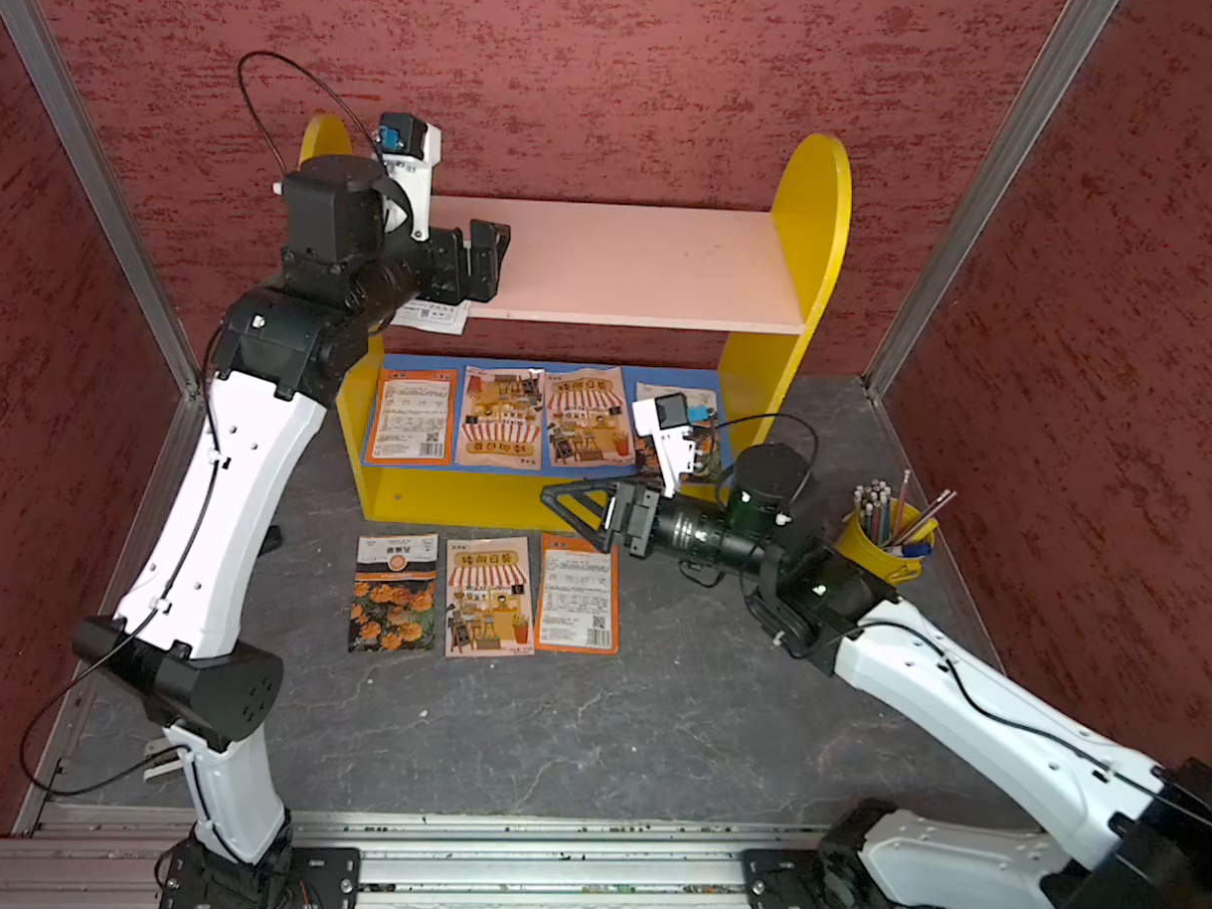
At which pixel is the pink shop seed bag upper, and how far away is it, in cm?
(487, 579), 98.4 cm
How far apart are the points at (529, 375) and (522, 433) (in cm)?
10.2
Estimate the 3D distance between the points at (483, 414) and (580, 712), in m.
0.403
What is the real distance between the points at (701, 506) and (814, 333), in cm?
24.2
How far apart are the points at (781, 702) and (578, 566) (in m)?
0.304
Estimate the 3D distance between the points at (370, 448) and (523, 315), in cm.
31.8
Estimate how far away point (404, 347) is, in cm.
123.1
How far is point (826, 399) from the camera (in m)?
1.213
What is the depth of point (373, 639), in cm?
93.0
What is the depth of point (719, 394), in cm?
100.7
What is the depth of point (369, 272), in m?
0.543
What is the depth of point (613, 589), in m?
0.982
